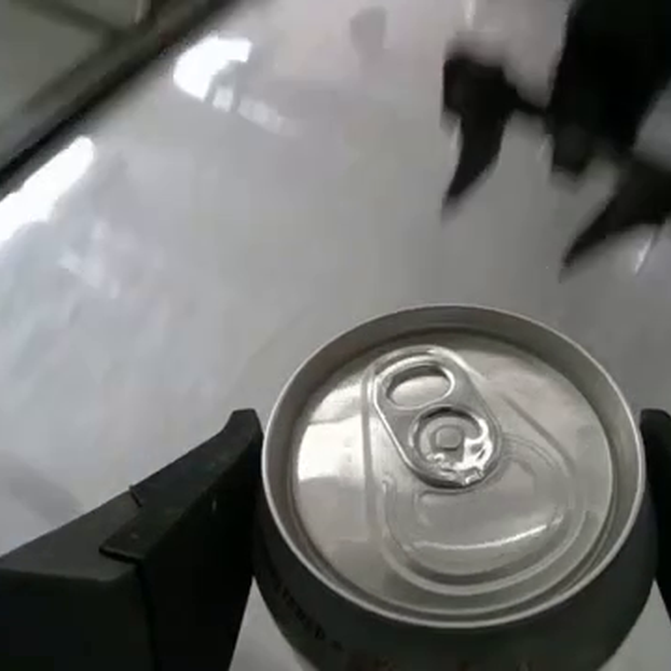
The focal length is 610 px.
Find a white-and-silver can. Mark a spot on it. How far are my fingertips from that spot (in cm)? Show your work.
Where the fingertips would meet: pixel (457, 446), depth: about 11.0 cm
White-and-silver can: pixel (457, 524), depth: about 8.5 cm
Forward = object depth - fingertip depth = 8.5 - 11.0 = -2.5 cm
Right of the fingertips: about -0.2 cm
Down from the fingertips: about 0.7 cm
Straight-line distance = sqrt(forward^2 + right^2 + down^2) = sqrt((-2.5)^2 + (-0.2)^2 + 0.7^2) = 2.6 cm
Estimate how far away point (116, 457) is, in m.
0.381
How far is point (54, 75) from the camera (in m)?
2.060
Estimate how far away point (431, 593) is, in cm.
7.9
